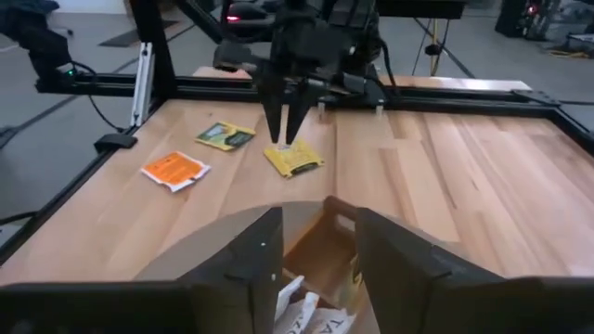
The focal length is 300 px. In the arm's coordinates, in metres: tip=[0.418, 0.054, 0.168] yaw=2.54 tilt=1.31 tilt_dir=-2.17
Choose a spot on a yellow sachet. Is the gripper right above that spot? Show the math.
Yellow sachet: at (293, 159)
Spot straight below the gripper: below the picture
Offset right in the picture ≈ -0.012 m
Offset up in the picture ≈ 0.283 m
Picture right, in the arm's axes = (cos(yaw), sin(yaw)) = (cos(2.54), sin(2.54)) = (-0.824, 0.566)
Picture up, in the arm's axes = (-sin(yaw), cos(yaw)) = (-0.566, -0.824)
Move = offset right × picture right + offset up × picture up = -0.012 × (-0.824, 0.566) + 0.283 × (-0.566, -0.824) = (-0.150, -0.240) m
Goal = tip + move = (0.418, 0.054) + (-0.150, -0.240) = (0.268, -0.186) m
Distance to move = √((-0.150)² + (-0.240)²) = 0.283 m
Lined up (within 0.02 m)? 0.283 ≥ 0.02, so no
